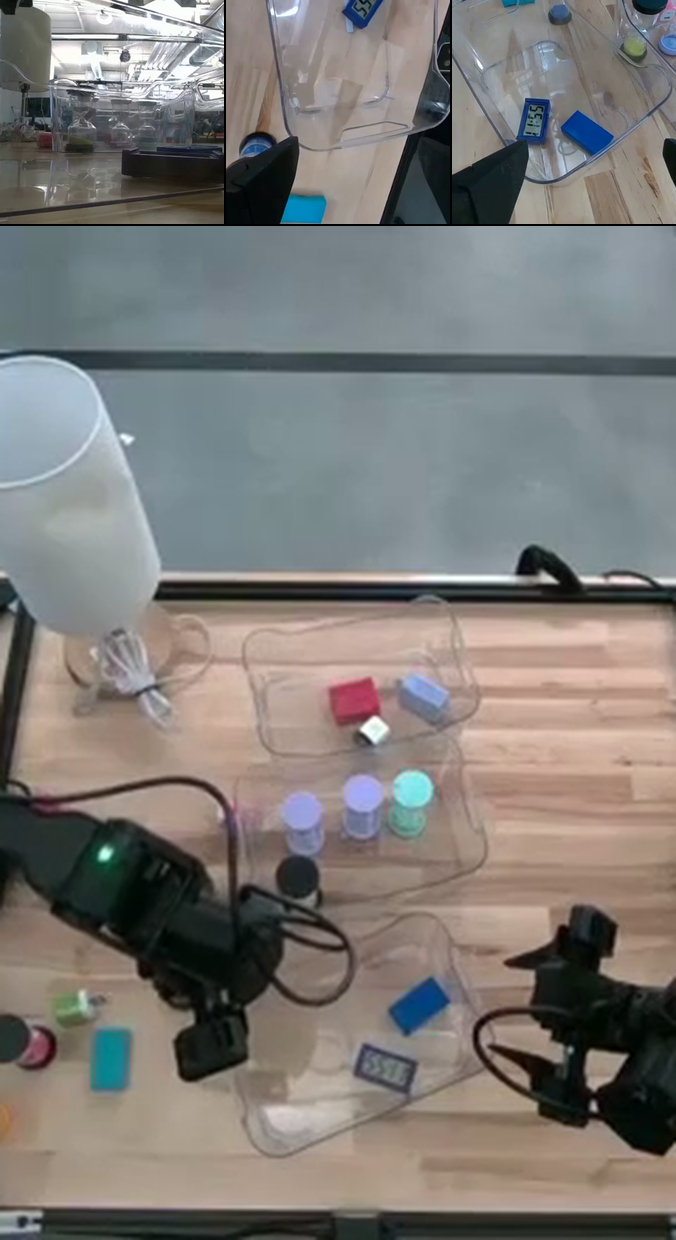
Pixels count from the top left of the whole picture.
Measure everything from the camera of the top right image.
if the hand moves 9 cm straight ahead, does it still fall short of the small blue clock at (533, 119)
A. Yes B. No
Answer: A
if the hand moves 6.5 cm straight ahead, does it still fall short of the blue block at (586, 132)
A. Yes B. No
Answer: A
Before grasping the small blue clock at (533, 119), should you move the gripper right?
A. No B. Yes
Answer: A
